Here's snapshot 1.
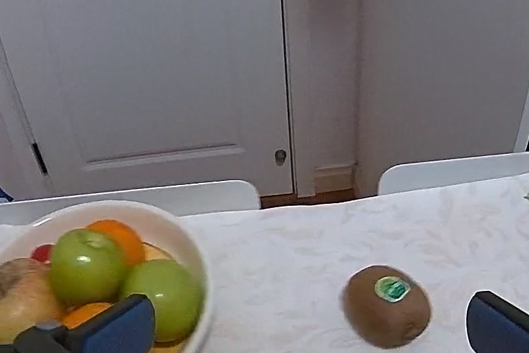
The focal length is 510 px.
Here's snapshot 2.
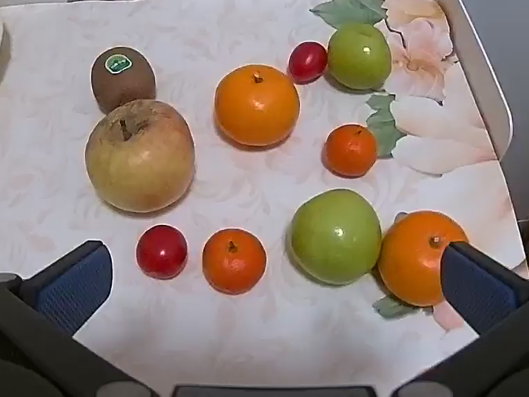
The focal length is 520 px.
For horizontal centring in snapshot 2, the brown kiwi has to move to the right.
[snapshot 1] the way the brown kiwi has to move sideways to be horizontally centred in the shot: left.
